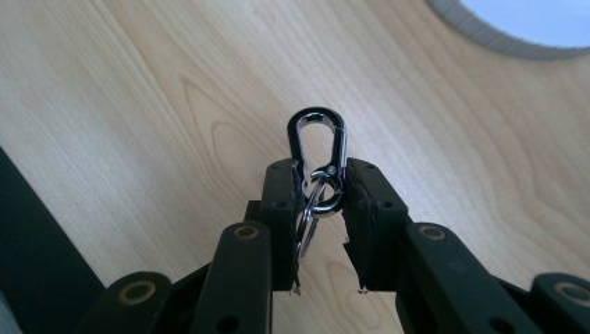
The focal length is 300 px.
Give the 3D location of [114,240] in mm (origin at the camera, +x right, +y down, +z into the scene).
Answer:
(-97, 40, 162)

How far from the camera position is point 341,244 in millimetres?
168

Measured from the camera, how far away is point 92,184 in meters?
0.163

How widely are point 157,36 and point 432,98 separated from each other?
0.523 ft

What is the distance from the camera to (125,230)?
6.41 inches

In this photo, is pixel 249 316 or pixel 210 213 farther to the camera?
pixel 210 213

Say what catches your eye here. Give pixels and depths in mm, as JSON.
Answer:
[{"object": "metal carabiner clip", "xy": [317, 155], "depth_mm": 170}]

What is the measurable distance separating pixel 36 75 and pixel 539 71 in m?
0.286

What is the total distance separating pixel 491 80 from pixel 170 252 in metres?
0.208

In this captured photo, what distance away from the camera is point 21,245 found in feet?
0.521

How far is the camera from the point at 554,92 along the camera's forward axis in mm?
178

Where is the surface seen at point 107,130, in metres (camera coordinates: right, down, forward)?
(-0.102, -0.020, 0.165)

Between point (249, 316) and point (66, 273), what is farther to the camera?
point (66, 273)

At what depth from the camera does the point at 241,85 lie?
0.555ft

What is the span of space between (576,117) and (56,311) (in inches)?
12.27

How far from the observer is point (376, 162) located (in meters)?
0.171

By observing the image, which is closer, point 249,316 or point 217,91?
point 249,316

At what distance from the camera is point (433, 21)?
0.176 meters
